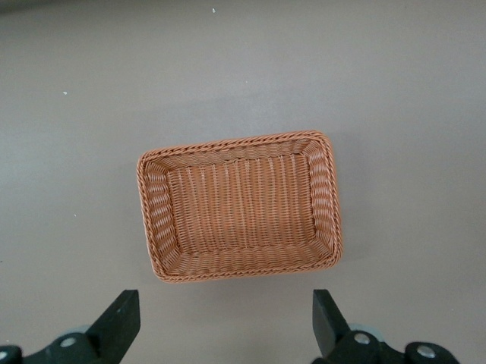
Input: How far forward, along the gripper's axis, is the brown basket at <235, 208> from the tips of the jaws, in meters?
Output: About 0.410 m, forward only.
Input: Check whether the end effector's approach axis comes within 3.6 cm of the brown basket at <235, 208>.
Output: yep
